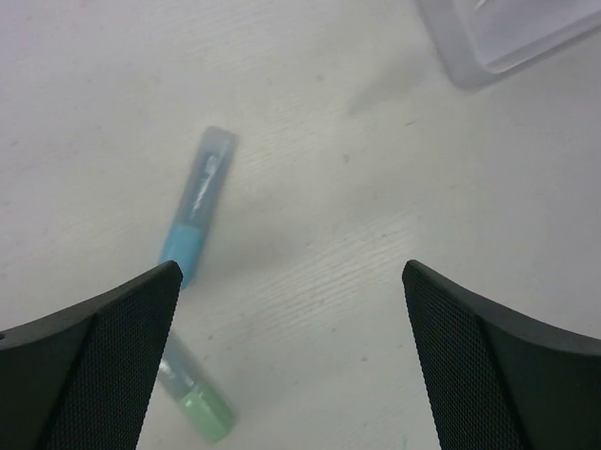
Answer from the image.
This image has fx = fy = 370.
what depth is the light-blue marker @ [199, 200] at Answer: Around 257 millimetres.
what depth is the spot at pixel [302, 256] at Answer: Around 284 millimetres.
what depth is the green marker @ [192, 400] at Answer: Around 261 millimetres.
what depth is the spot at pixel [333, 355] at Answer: Around 291 millimetres.
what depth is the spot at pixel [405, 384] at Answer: Around 303 millimetres.
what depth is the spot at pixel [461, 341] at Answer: Around 95 millimetres.
